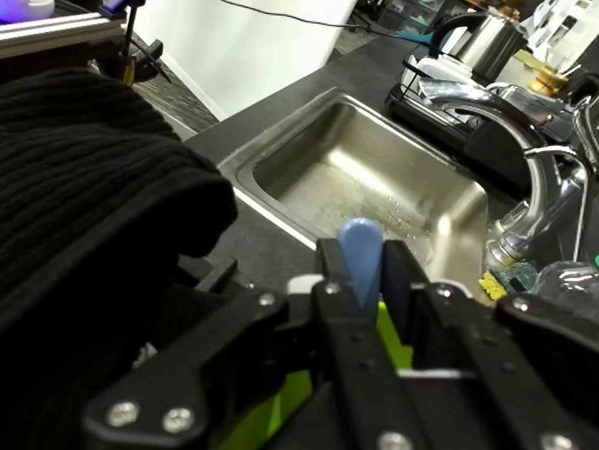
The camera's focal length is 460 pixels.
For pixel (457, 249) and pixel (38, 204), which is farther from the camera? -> pixel (457, 249)
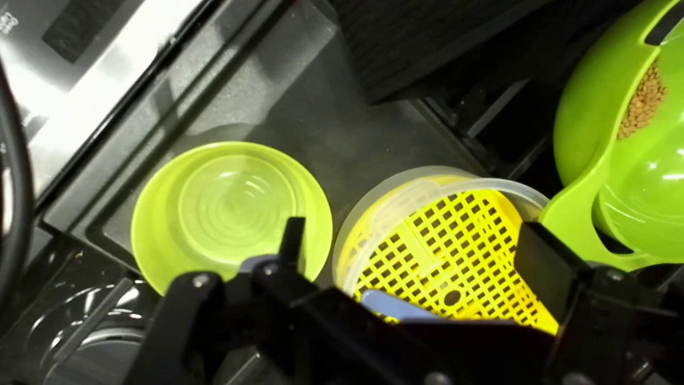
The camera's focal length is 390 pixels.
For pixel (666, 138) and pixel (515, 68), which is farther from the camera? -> pixel (666, 138)
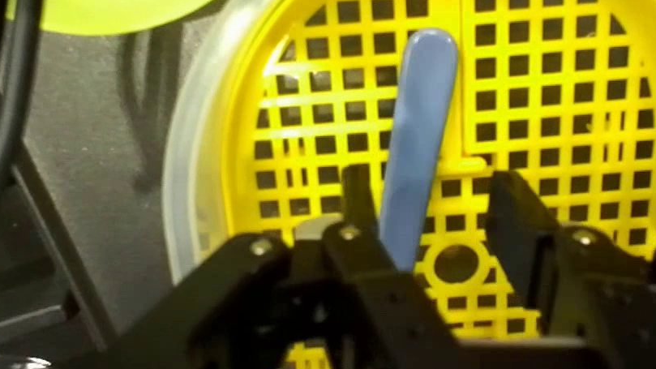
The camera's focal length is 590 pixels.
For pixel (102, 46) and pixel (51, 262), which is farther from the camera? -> pixel (51, 262)
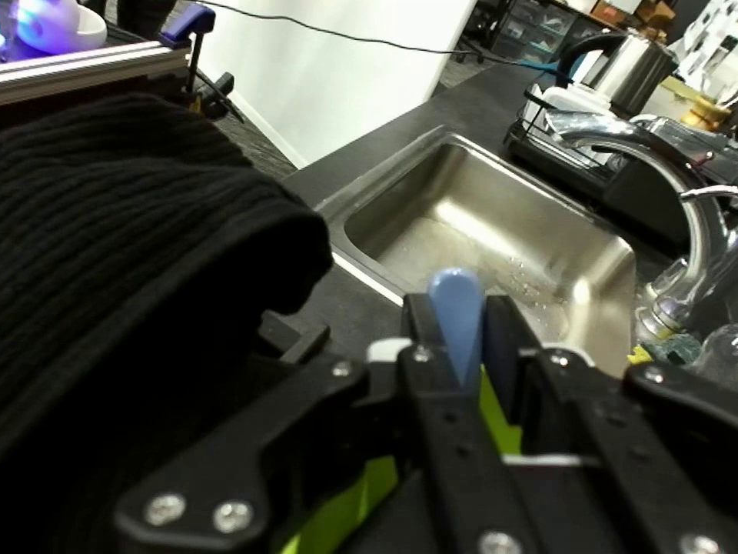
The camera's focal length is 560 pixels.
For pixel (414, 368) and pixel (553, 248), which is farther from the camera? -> pixel (553, 248)
